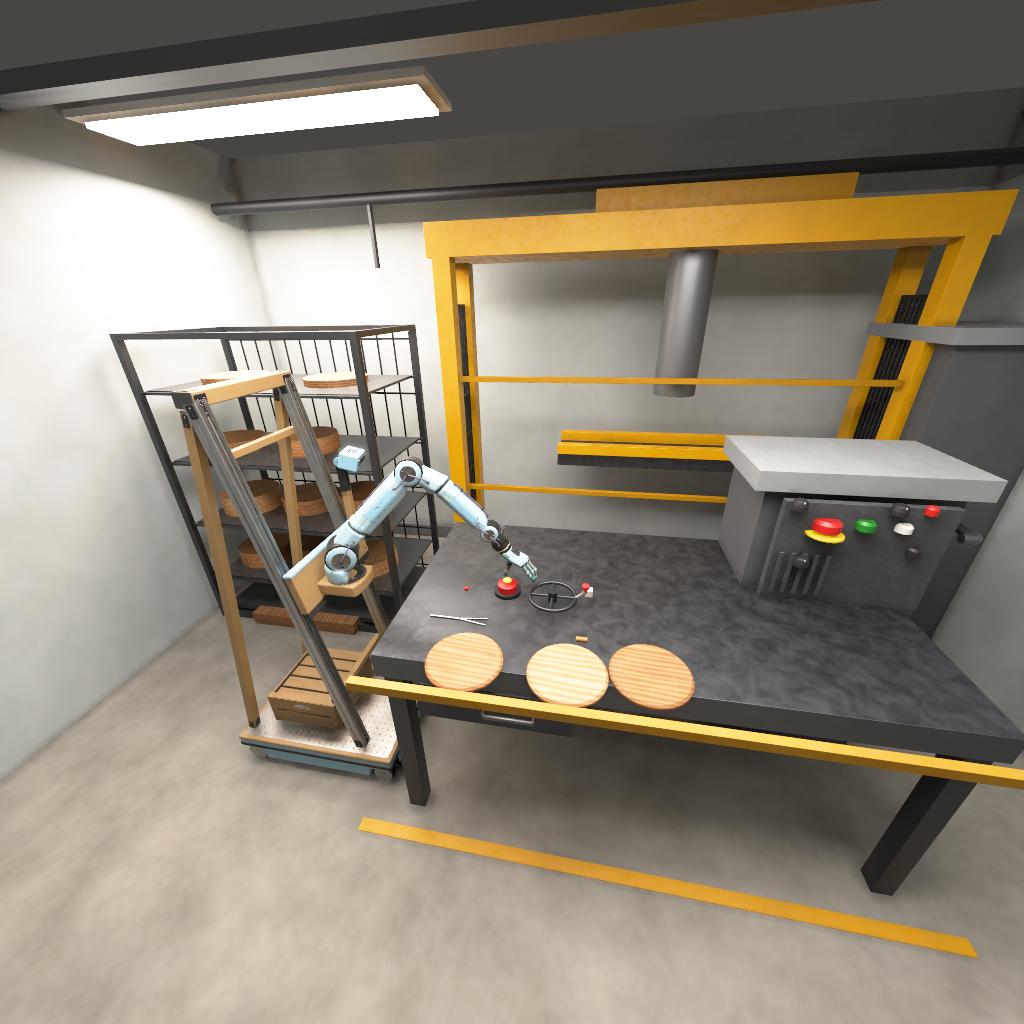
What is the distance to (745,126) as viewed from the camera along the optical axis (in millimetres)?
2412

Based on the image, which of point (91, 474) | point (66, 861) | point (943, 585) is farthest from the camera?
point (943, 585)

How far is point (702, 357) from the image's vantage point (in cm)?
296.3

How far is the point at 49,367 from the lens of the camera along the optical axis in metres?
2.046

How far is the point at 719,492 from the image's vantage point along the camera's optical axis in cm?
335.8

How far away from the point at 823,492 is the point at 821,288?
6.475ft

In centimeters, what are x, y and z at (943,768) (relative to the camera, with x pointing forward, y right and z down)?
(103.2, 105.3, 62.6)

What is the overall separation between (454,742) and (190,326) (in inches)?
119.23

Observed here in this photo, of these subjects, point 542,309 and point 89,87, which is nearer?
point 89,87

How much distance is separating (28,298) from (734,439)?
3281 mm

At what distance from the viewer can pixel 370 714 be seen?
2056 mm

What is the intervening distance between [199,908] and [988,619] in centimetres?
378.6

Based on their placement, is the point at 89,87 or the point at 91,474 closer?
the point at 89,87

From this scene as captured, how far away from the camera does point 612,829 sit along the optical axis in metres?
1.740

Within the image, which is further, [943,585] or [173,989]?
[943,585]

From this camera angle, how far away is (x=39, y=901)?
61.47 inches

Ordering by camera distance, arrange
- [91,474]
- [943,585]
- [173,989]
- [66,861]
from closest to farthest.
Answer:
1. [173,989]
2. [66,861]
3. [91,474]
4. [943,585]

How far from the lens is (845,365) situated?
2.830 m

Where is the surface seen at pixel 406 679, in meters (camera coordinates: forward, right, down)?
(1.469, -0.367, 0.582)

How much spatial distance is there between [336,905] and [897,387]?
342.4 centimetres

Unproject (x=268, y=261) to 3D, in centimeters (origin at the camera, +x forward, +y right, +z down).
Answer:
(320.9, -184.9, -190.2)

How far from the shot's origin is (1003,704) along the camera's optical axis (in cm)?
210.1

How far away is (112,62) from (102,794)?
9.859ft
